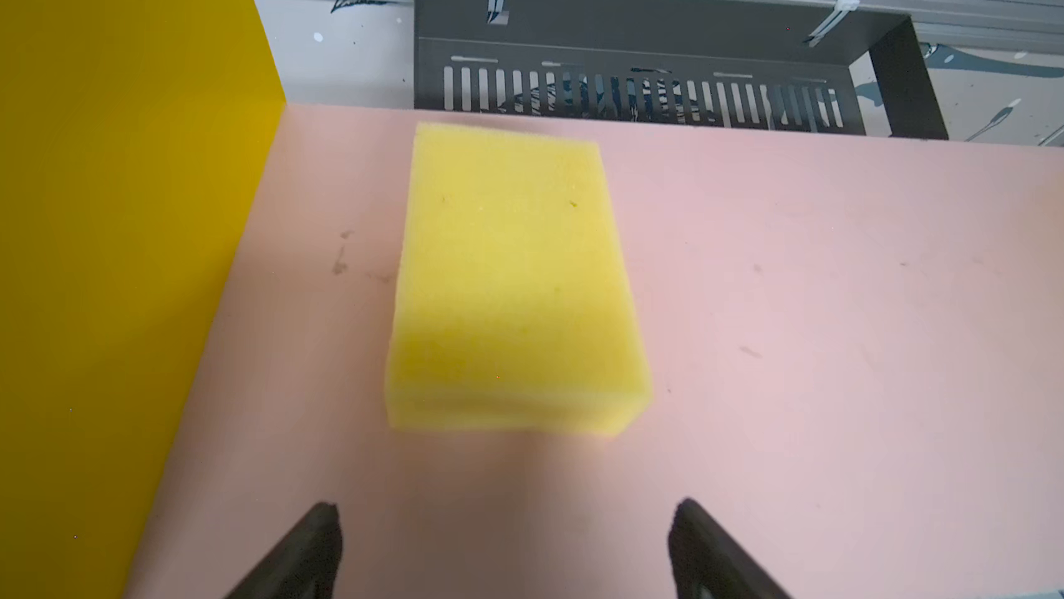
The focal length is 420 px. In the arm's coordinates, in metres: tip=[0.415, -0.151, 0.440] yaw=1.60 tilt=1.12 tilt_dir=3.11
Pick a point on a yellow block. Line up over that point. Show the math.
Yellow block: pixel (95, 98)
Spot straight below the gripper: (491, 532)
Gap right in the picture ≈ -0.093 m
Gap up in the picture ≈ 0.067 m
Picture right, in the arm's axes = (cos(yaw), sin(yaw)) = (cos(1.60), sin(1.60)) = (-0.029, 1.000)
Picture up, in the arm's axes = (-sin(yaw), cos(yaw)) = (-1.000, -0.029)
Move = gap right × picture right + gap up × picture up = -0.093 × (-0.029, 1.000) + 0.067 × (-1.000, -0.029) = (-0.064, -0.095) m
Goal = tip + move = (0.415, -0.151) + (-0.064, -0.095) = (0.351, -0.246) m
Distance to move = √((-0.064)² + (-0.095)²) = 0.115 m
Lined up already (within 0.02 m)? 0.115 ≥ 0.02, so no
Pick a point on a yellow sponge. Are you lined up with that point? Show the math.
Yellow sponge: pixel (514, 350)
Spot straight below the gripper: (491, 532)
Gap right in the picture ≈ 0.003 m
Gap up in the picture ≈ 0.037 m
Picture right, in the arm's axes = (cos(yaw), sin(yaw)) = (cos(1.60), sin(1.60)) = (-0.029, 1.000)
Picture up, in the arm's axes = (-sin(yaw), cos(yaw)) = (-1.000, -0.029)
Move = gap right × picture right + gap up × picture up = 0.003 × (-0.029, 1.000) + 0.037 × (-1.000, -0.029) = (-0.037, 0.002) m
Goal = tip + move = (0.415, -0.151) + (-0.037, 0.002) = (0.378, -0.149) m
Distance to move = √((-0.037)² + 0.002²) = 0.037 m
Lined up (within 0.02 m)? 0.037 ≥ 0.02, so no
